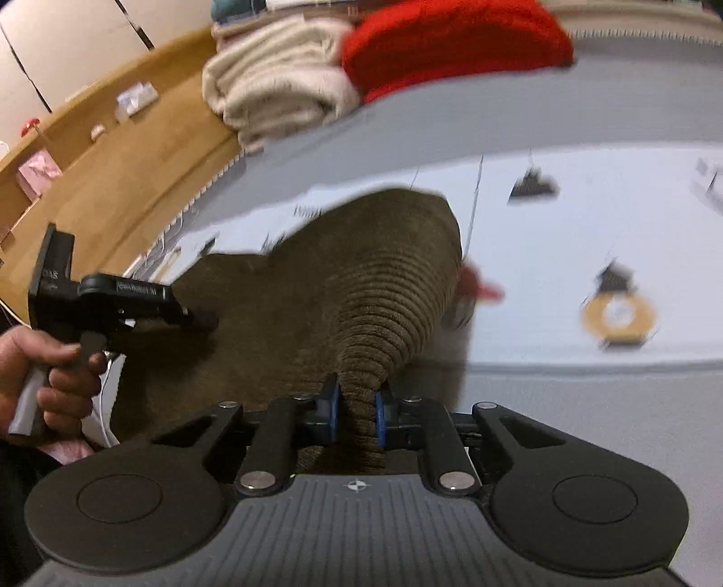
What's the z-distance of point <427, 173> from the camera?
=> About 44.9 cm.
What's the z-distance of point <551, 115> from the camera?
=> About 41.6 cm.
What's the z-distance of point <128, 198> from the camera?
=> About 84.8 cm.
What's the z-distance of point <255, 23> from the camera?
=> About 76.4 cm.
What's the z-distance of point <494, 347> from the camera?
=> About 23.0 cm.
